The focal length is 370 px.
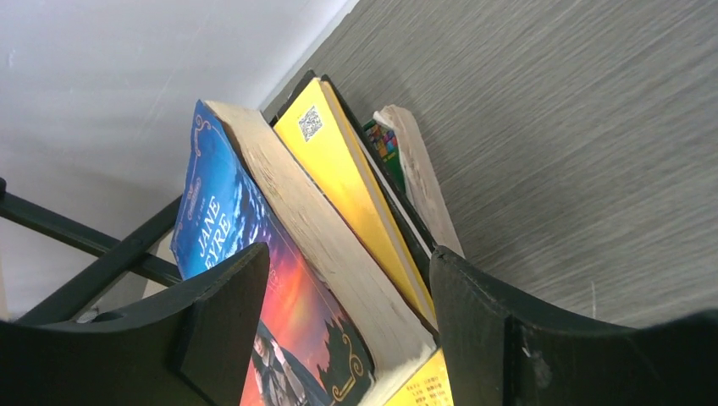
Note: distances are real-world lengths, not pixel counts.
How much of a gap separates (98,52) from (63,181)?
0.21m

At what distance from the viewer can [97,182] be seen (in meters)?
0.48

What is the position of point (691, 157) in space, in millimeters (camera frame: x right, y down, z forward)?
(175, -26, 188)

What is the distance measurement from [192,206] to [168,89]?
186 millimetres

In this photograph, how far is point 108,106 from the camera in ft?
1.25

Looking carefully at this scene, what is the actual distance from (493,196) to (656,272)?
0.10 m

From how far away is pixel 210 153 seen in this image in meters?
0.25

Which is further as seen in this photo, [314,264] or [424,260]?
[424,260]

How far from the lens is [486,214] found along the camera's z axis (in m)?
0.26

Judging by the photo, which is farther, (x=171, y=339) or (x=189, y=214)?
(x=189, y=214)

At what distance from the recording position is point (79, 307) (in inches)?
10.83

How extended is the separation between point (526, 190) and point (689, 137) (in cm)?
8.4

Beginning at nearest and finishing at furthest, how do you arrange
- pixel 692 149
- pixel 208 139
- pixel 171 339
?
pixel 171 339
pixel 692 149
pixel 208 139

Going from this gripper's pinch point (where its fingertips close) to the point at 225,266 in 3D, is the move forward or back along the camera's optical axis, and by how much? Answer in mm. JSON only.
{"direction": "back", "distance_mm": 34}

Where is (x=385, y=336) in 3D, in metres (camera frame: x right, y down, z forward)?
(0.013, 0.053, 0.151)

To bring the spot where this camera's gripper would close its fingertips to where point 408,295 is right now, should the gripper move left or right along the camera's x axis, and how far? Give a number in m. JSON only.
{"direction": "right", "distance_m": 0.029}

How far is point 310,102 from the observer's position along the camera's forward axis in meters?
0.23

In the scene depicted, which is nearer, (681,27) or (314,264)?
(314,264)

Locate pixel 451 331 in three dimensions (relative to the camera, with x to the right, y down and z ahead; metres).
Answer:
(0.031, 0.040, 0.118)

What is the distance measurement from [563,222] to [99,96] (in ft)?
1.41

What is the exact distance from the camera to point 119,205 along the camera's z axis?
0.54 meters

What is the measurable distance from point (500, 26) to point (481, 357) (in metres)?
0.24

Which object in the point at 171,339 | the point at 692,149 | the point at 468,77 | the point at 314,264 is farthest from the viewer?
the point at 468,77

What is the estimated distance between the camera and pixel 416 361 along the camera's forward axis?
0.15m

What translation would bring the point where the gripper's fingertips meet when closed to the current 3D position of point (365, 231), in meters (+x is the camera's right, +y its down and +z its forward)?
(0.009, -0.005, 0.046)

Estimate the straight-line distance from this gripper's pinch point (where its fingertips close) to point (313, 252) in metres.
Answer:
0.03

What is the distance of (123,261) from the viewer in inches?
13.07
